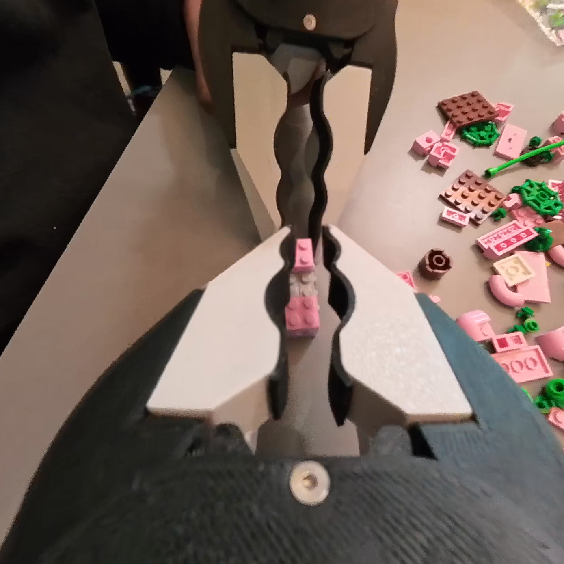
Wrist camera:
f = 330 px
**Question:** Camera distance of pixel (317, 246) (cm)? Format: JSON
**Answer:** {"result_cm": 18.5}

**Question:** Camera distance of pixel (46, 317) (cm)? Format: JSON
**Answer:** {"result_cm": 18.6}

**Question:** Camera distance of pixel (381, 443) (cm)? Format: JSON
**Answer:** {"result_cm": 5.9}

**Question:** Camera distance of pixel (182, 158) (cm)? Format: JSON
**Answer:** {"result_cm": 22.3}

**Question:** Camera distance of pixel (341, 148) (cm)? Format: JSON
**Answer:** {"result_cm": 16.0}

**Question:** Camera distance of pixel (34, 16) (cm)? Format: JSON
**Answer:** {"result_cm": 19.3}

